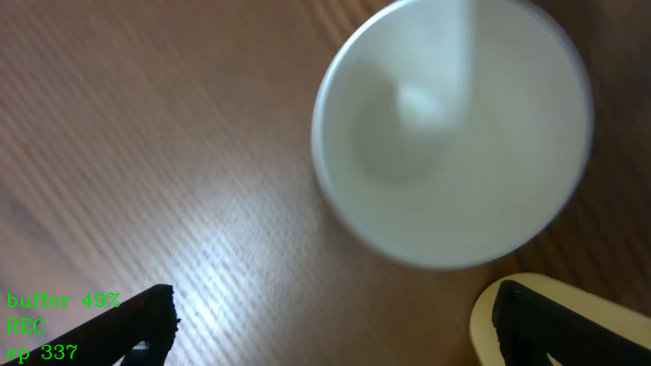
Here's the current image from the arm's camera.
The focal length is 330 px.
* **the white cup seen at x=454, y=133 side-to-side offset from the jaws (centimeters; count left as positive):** -6
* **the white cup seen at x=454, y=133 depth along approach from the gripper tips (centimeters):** 8
